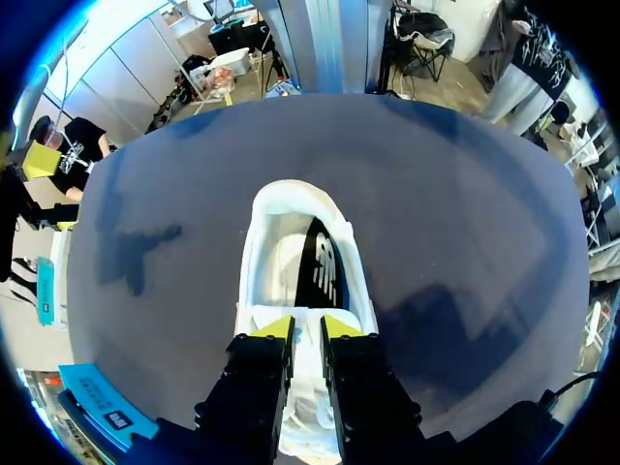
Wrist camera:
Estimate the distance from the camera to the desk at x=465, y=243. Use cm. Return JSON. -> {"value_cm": 19.9}
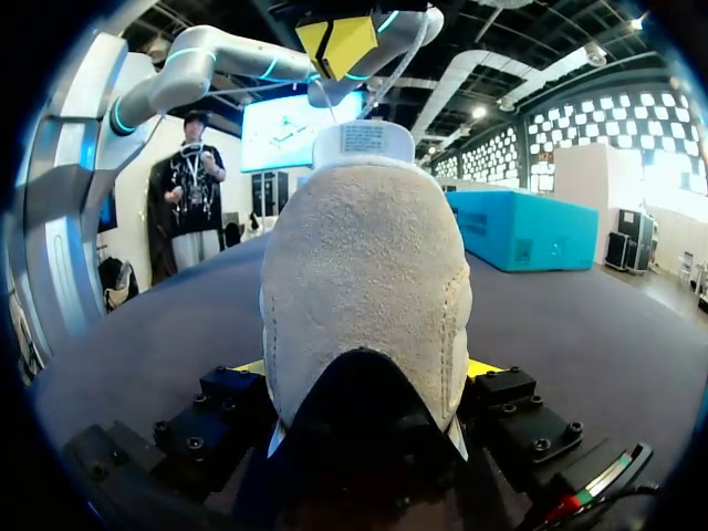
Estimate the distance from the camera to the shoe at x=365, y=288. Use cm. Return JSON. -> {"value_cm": 6.6}
